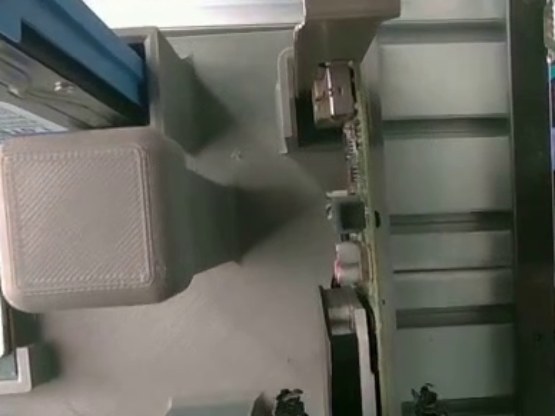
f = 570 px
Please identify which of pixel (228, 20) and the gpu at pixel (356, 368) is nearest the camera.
the gpu at pixel (356, 368)
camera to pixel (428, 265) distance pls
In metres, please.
0.231 m
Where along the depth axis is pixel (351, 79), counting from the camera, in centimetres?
15.0 cm
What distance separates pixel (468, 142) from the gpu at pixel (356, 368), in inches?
4.8 in
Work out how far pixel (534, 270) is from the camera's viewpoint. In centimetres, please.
21.2 cm
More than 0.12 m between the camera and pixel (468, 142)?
yes
